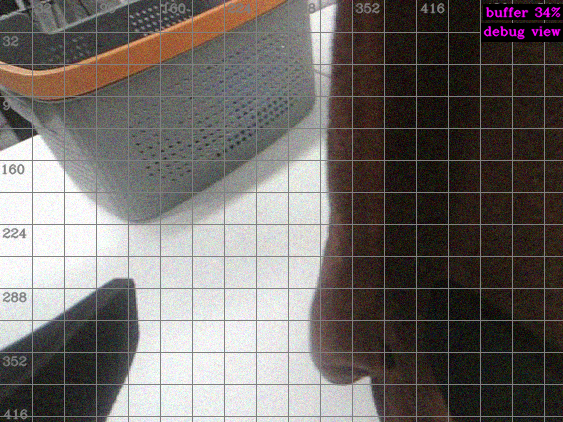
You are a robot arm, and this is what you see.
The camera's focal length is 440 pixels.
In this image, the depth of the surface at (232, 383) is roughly 29cm.
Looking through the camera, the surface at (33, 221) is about 45cm away.
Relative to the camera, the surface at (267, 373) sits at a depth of 29cm.
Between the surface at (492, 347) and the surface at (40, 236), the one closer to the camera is the surface at (492, 347).
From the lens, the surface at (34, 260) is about 41cm away.
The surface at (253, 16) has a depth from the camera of 38cm.
